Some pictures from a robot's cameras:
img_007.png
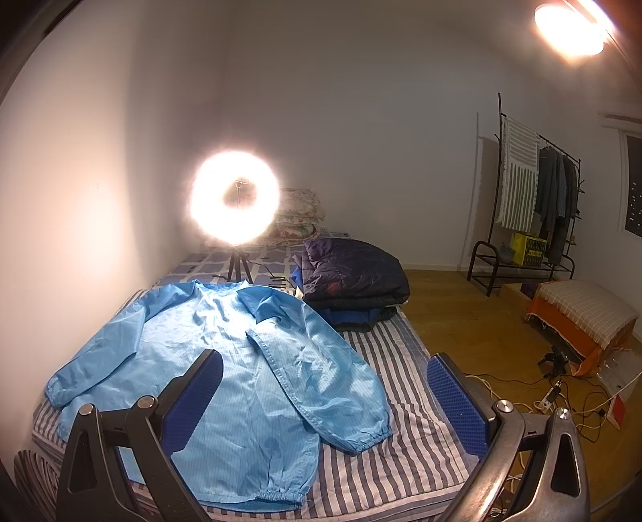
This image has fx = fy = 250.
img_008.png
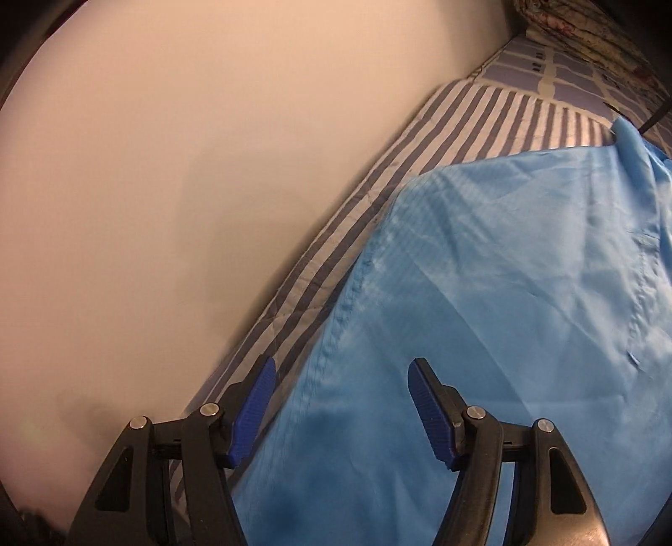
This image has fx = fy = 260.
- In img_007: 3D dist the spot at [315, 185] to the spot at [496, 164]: 1.93 metres
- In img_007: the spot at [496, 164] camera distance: 1.88 metres
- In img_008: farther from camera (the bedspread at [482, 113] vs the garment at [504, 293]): the bedspread
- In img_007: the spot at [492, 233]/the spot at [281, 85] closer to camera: the spot at [281, 85]
